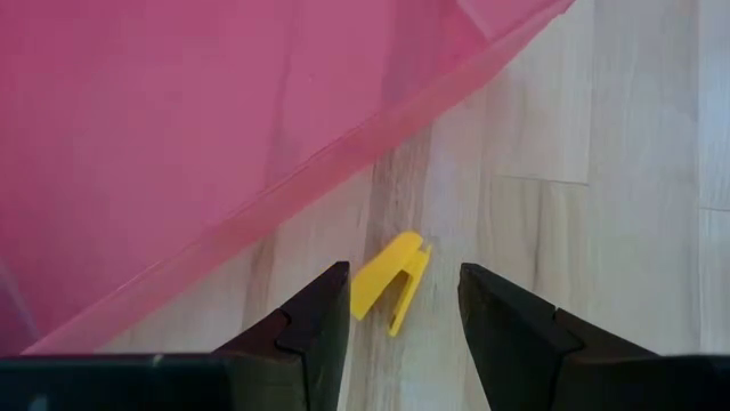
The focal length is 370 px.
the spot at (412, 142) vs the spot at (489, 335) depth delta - 8.0 cm
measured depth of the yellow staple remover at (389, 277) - 14.0 cm
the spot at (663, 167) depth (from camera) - 16.0 cm
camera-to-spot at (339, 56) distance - 17.0 cm
